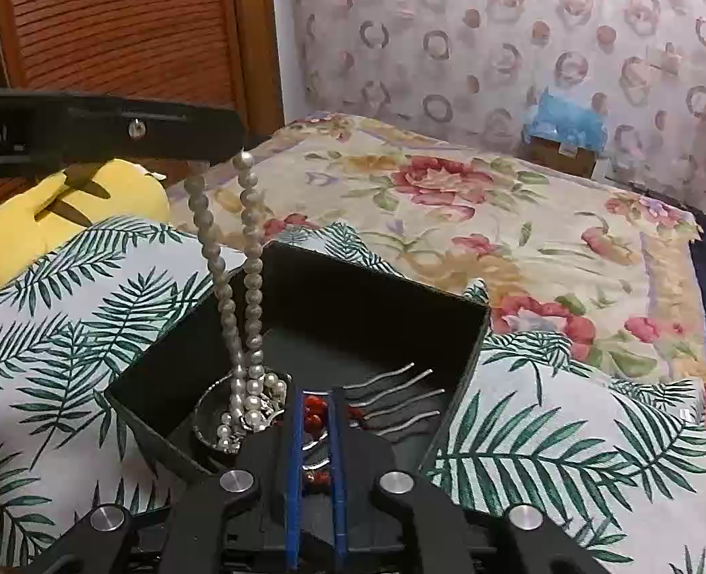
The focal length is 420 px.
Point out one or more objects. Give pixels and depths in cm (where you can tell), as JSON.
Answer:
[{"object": "bedspread", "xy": [484, 207], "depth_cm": 96.2}, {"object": "black jewelry box", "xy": [370, 308], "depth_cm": 21.7}, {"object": "yellow plush toy", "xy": [73, 214], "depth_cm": 56.5}, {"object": "pearl necklace", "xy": [254, 279]}, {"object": "red beads", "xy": [313, 413]}, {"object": "cloth", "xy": [586, 451], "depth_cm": 18.0}]

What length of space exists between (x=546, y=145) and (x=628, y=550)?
1.721 metres

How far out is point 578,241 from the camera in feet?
2.800

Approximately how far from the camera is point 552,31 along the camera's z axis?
141.2 cm

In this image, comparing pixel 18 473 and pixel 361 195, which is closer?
pixel 18 473

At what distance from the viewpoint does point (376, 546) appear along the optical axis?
0.066m

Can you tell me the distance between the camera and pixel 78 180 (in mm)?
579

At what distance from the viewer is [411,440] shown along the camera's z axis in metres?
0.187

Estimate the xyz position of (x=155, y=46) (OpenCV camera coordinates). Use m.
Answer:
(-0.490, -0.626, 0.848)

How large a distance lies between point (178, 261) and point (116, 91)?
0.789 metres

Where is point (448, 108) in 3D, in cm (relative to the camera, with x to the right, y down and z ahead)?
(47.4, -86.2, 184.6)

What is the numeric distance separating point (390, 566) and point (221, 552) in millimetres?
32

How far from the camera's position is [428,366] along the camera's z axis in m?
0.209

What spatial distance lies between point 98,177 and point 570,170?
5.335 ft

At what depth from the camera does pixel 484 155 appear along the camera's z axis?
1.177 metres

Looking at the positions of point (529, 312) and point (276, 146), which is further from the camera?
point (276, 146)

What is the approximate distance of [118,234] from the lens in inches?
14.08

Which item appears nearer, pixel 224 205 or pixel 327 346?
pixel 327 346
